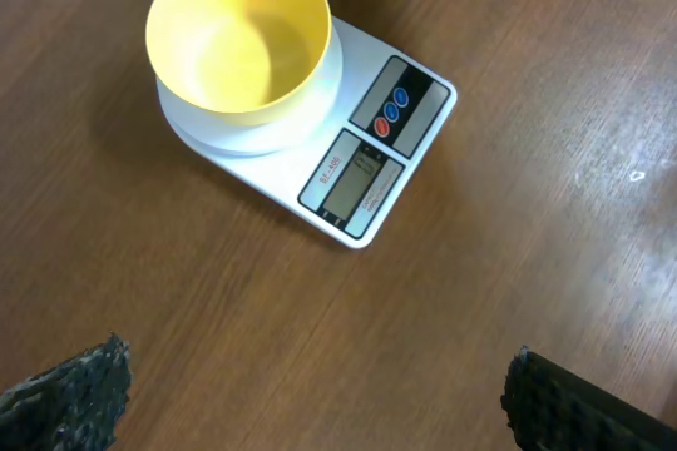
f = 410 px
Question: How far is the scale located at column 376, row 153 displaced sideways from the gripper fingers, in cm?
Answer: That's 4.0 cm to the right.

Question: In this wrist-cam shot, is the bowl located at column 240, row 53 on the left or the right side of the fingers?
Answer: The bowl located at column 240, row 53? left.

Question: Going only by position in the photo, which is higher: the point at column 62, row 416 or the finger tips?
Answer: In the photo, the finger tips appear higher than the point at column 62, row 416.

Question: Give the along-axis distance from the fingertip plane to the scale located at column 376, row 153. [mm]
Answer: 229 mm forward.

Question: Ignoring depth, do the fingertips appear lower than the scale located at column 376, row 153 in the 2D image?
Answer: Yes.

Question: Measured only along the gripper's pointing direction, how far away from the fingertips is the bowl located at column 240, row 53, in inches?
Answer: 10.1 in in the pointing direction.

